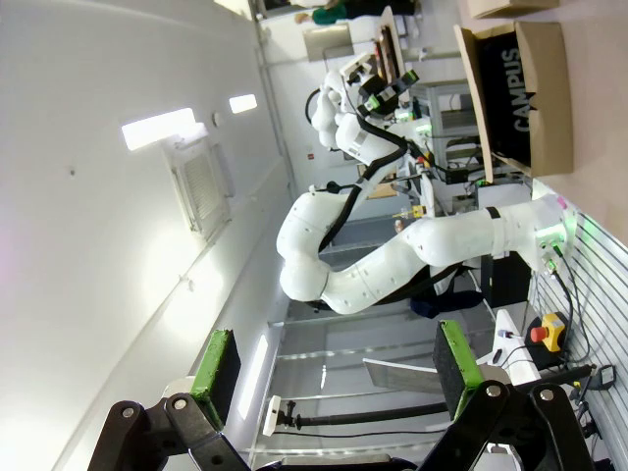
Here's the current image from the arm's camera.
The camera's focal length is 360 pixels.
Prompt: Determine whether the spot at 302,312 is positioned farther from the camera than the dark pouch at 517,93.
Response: Yes.

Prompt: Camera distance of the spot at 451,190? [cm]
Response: Roughly 238.7 cm from the viewpoint.

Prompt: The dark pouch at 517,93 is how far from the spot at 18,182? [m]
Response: My estimate is 1.789 m.

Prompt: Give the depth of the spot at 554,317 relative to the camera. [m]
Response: 0.771 m or so.

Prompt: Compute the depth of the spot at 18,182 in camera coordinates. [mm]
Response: The depth is 1179 mm.

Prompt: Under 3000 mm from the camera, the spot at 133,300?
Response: Yes.

